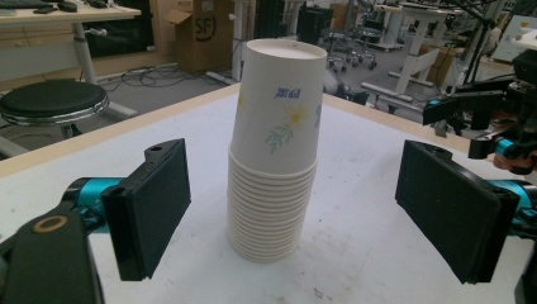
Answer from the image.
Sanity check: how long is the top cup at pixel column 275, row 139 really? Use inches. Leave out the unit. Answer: 3.6
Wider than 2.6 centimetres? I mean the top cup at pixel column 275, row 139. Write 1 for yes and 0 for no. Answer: 1
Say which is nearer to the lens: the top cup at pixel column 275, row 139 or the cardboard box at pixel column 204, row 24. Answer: top cup
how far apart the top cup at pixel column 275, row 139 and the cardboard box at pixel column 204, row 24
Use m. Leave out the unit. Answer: 2.508
